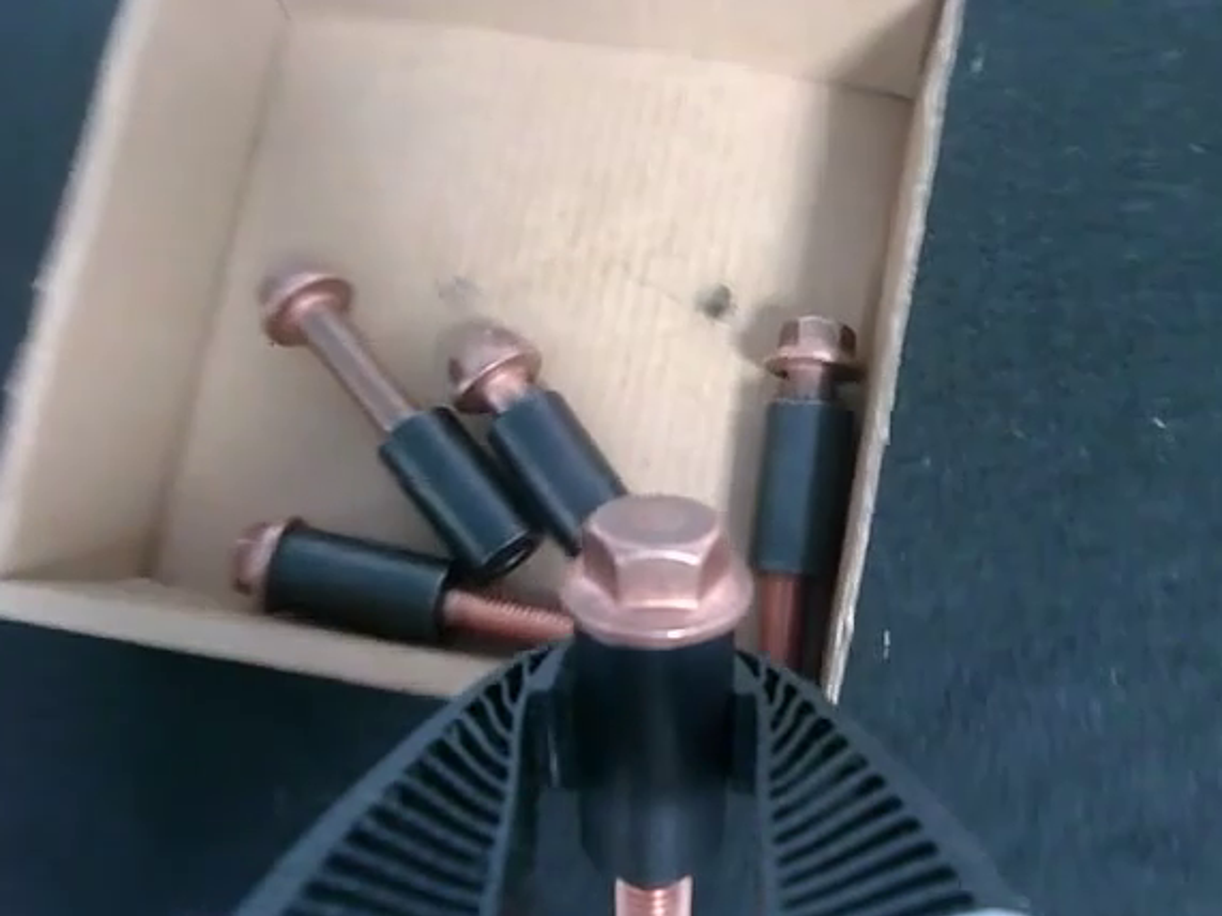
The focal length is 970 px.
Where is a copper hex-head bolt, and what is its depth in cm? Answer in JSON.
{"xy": [330, 578], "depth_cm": 20.1}
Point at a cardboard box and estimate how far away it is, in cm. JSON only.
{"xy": [559, 170], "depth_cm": 22.4}
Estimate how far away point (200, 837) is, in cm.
21.8
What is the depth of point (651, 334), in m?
0.216
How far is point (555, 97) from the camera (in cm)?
22.7
